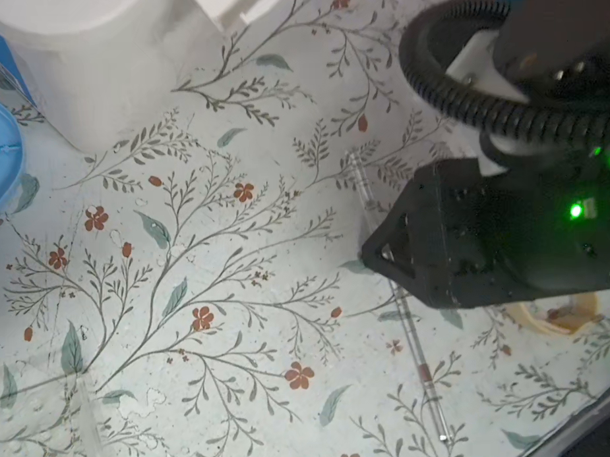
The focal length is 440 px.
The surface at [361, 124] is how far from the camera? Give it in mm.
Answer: Looks like 360mm.
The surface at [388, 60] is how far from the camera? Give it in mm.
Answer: Looks like 380mm.
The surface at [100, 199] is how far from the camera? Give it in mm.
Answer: Looks like 277mm.
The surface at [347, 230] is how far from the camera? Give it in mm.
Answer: Looks like 338mm.
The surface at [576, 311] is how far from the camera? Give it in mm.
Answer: Looks like 377mm.
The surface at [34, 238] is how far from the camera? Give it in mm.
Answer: Looks like 255mm.
